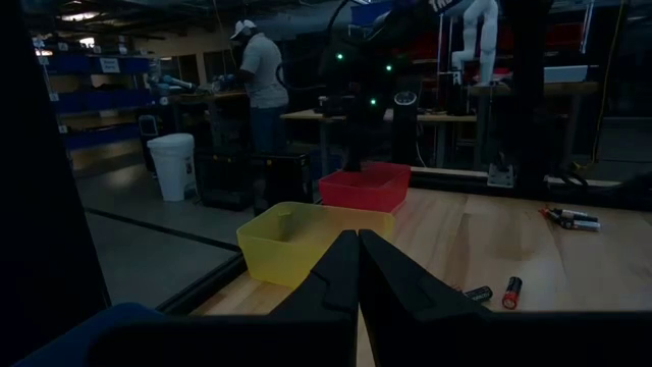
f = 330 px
Q1. how much do i slide the jaws over and up or down so they're lined up on the battery seen at (x=510, y=299)
A1. 19.2 centimetres to the right; 18.6 centimetres down

Q2. After going 40 centimetres forward, am I still short of the yellow bin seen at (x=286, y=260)?
A2. nope

Q3. What translation, sideways and vertical only, points the jaws at the yellow bin?
A3. 6.1 centimetres to the left; 16.4 centimetres down

Q4. What depth would a depth sensor at the camera report for the battery seen at (x=510, y=299)?
A4. ~36.3 centimetres

